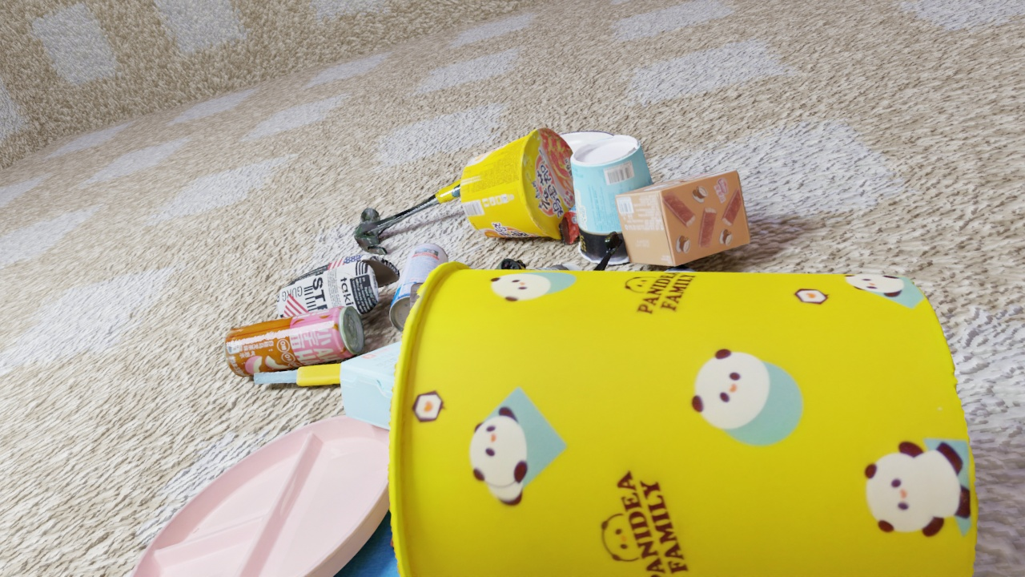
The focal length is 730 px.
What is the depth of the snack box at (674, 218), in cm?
76.2
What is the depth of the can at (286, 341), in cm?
81.9
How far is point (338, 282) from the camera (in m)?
0.85
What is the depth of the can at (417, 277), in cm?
85.4
